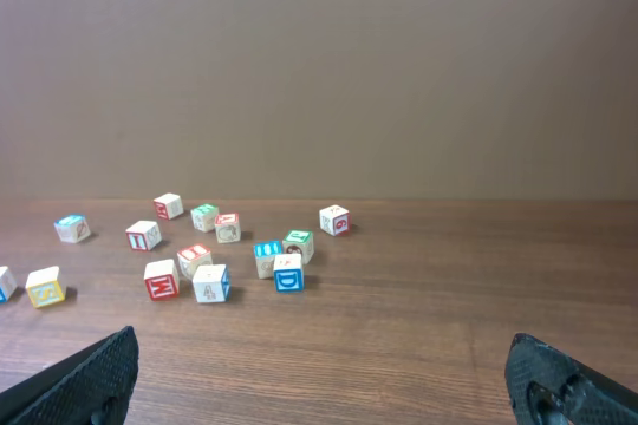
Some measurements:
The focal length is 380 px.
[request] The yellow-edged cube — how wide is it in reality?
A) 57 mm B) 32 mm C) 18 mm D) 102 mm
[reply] B)
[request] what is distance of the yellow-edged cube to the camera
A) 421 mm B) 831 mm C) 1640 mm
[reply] A)
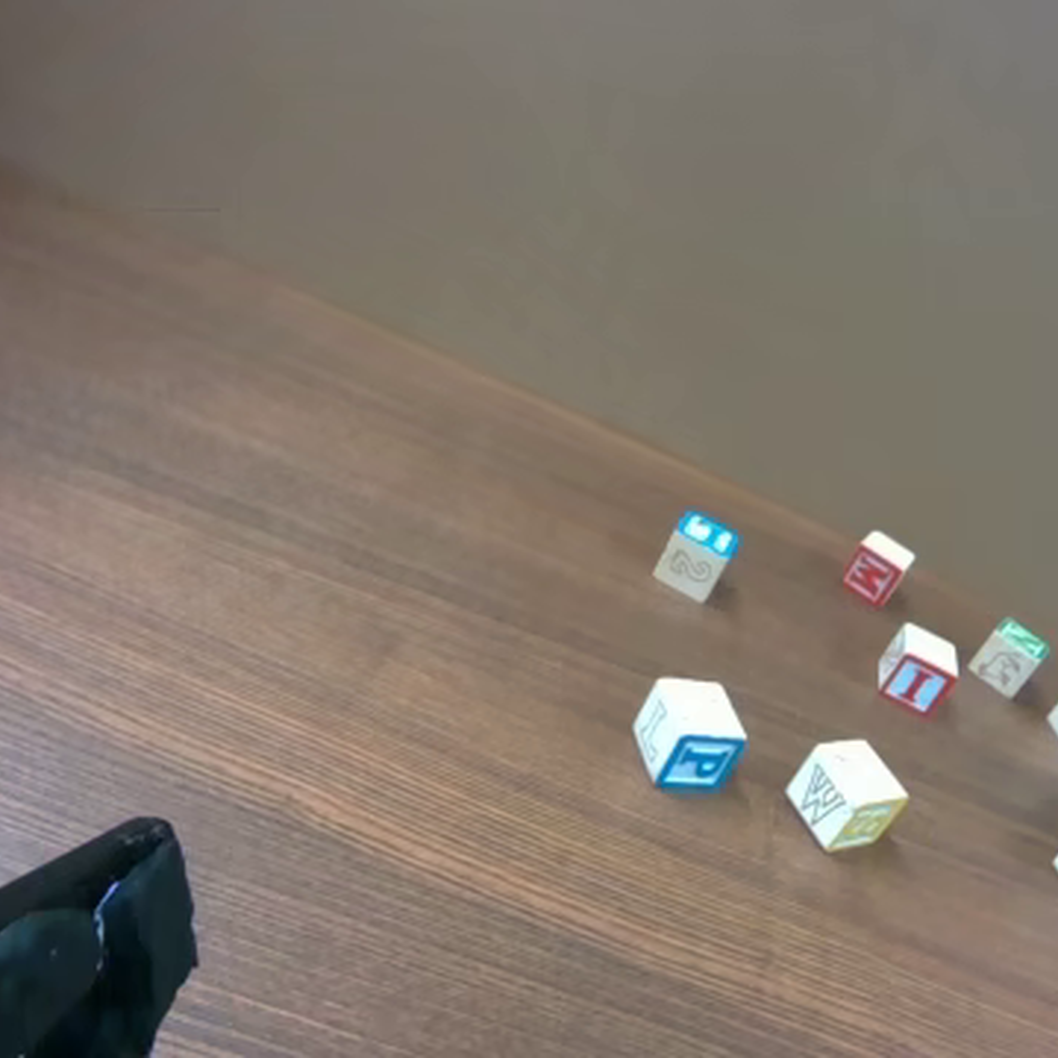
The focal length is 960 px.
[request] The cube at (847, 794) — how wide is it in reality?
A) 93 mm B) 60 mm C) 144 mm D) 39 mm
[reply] D)
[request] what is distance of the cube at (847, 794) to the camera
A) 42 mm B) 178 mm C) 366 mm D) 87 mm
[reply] C)
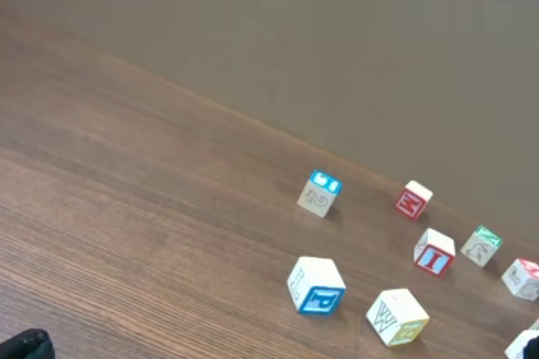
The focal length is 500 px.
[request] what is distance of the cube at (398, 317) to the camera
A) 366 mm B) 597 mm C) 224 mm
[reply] A)
